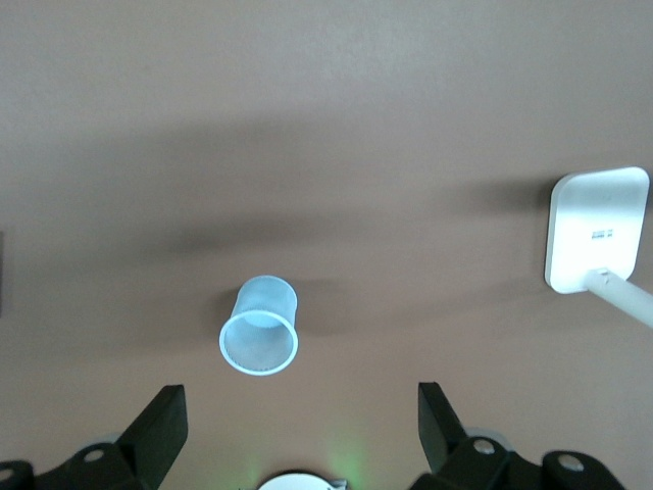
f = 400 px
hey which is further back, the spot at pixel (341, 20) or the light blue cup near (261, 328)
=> light blue cup near (261, 328)
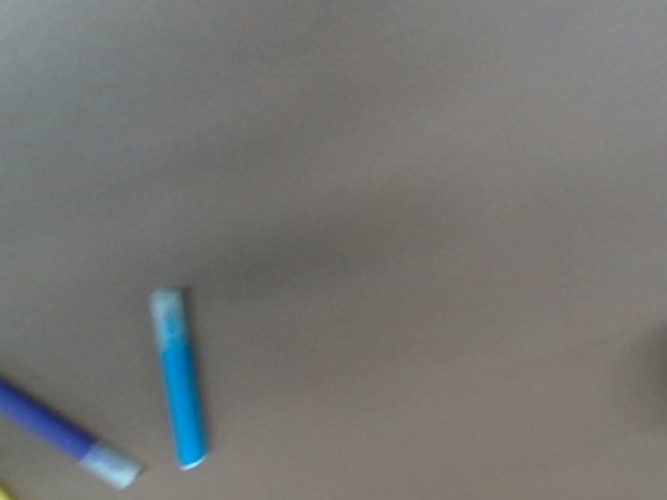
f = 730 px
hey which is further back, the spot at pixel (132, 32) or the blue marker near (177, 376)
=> blue marker near (177, 376)
